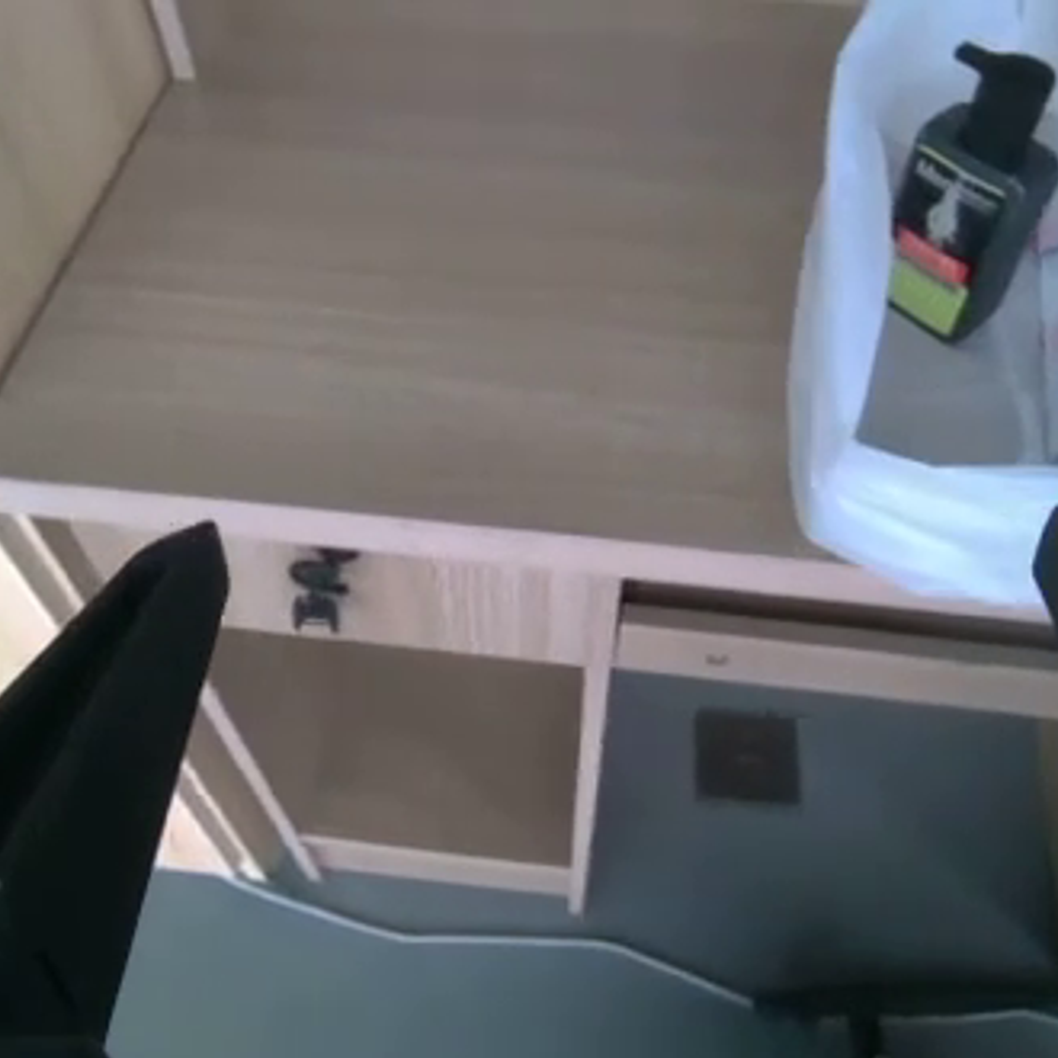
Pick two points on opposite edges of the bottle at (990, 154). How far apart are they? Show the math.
Real size ≈ 13.1 cm
Edges: (913, 322), (1035, 60)
Size in the image = sqrt((1035 - 913)^2 + (322 - 60)^2) = 289 px
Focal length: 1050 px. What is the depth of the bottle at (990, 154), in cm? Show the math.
Distance = focal length * real size / size in the image = 1050 * 13.1 / 289 = 47.6 cm
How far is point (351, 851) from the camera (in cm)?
101.0
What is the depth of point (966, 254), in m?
0.495
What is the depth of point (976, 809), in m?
1.140
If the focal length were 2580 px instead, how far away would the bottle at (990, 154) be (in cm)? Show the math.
Distance = focal length * real size / size in the image = 2580 * 13.1 / 289 = 116.9 cm
